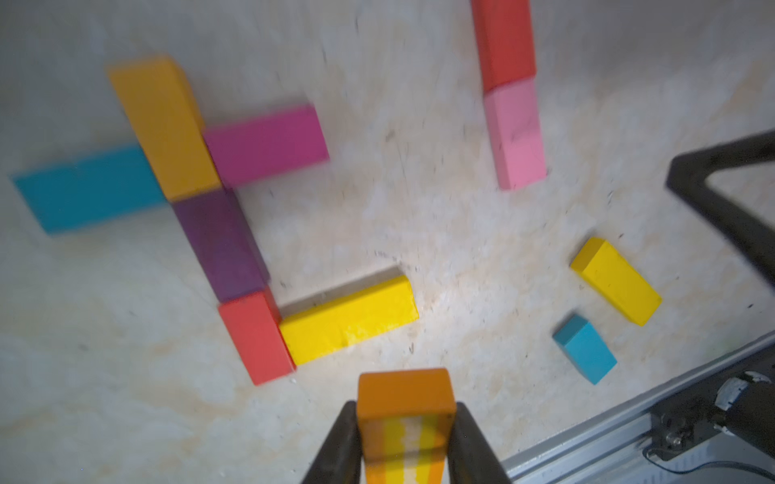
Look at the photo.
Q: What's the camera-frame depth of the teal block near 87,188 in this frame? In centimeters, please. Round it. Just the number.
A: 14
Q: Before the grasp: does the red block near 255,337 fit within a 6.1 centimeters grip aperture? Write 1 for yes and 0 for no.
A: 1
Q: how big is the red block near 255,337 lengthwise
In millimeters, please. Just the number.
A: 57
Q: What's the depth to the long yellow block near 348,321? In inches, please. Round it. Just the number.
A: 7
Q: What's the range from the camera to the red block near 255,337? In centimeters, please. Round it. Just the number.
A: 17
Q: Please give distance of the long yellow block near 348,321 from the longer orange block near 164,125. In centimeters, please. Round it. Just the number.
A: 14
